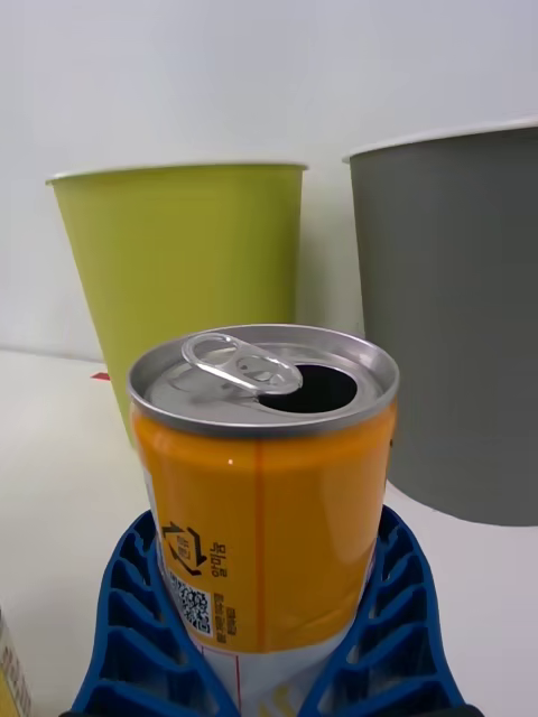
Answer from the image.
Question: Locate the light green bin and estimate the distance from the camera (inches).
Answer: [179, 259], 12 inches

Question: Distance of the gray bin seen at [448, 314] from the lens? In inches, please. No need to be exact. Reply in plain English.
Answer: The depth is 10 inches.

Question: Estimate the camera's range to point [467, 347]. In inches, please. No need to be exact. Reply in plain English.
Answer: Looks like 10 inches.

